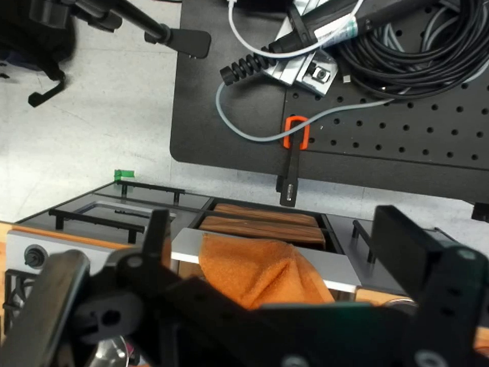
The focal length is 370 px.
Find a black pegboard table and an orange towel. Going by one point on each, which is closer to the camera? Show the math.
Black pegboard table: pixel (417, 138), depth ~ 44.6 cm
Orange towel: pixel (258, 265), depth ~ 69.3 cm
Comparison: 44.6 < 69.3
Answer: black pegboard table
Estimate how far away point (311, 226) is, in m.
1.04
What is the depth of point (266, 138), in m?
0.48
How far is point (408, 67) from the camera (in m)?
0.42
